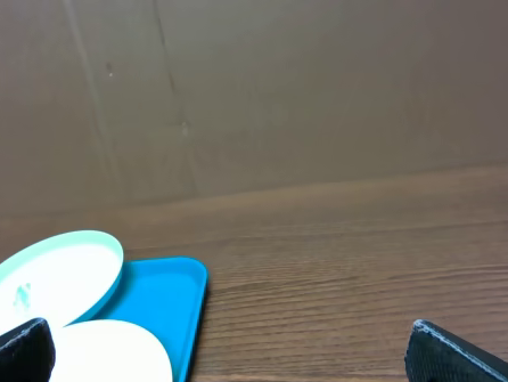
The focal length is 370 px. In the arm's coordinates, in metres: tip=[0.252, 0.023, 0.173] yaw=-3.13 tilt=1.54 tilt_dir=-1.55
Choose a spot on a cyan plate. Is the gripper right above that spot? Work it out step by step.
Cyan plate: pixel (43, 284)
Spot straight below the gripper: below the picture
Error right in the picture ≈ -0.269 m
Error up in the picture ≈ 0.297 m
Picture right, in the arm's axes = (cos(yaw), sin(yaw)) = (cos(-3.13), sin(-3.13)) = (-1.000, -0.012)
Picture up, in the arm's axes = (-sin(yaw), cos(yaw)) = (0.012, -1.000)
Move = error right × picture right + error up × picture up = -0.269 × (-1.000, -0.012) + 0.297 × (0.012, -1.000) = (0.273, -0.294) m
Target = tip + move = (0.252, 0.023) + (0.273, -0.294) = (0.525, -0.271) m
Distance to move = √(0.273² + (-0.294)²) = 0.401 m
Lined up (within 0.02 m)? 0.401 ≥ 0.02, so no
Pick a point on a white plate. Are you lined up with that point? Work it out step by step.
White plate: pixel (113, 365)
Spot straight below the gripper: below the picture
Error right in the picture ≈ -0.138 m
Error up in the picture ≈ 0.163 m
Picture right, in the arm's axes = (cos(yaw), sin(yaw)) = (cos(-3.13), sin(-3.13)) = (-1.000, -0.012)
Picture up, in the arm's axes = (-sin(yaw), cos(yaw)) = (0.012, -1.000)
Move = error right × picture right + error up × picture up = -0.138 × (-1.000, -0.012) + 0.163 × (0.012, -1.000) = (0.140, -0.161) m
Target = tip + move = (0.252, 0.023) + (0.140, -0.161) = (0.392, -0.138) m
Distance to move = √(0.140² + (-0.161)²) = 0.213 m
Lined up (within 0.02 m)? 0.213 ≥ 0.02, so no
